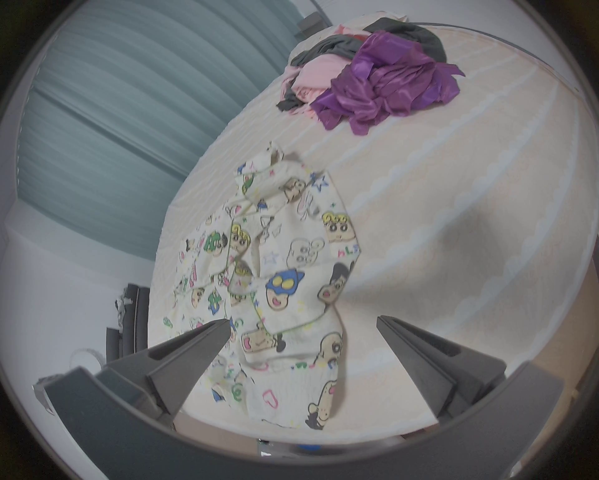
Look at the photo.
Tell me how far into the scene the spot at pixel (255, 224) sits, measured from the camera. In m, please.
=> 0.263m
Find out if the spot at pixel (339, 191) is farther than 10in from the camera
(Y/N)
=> N
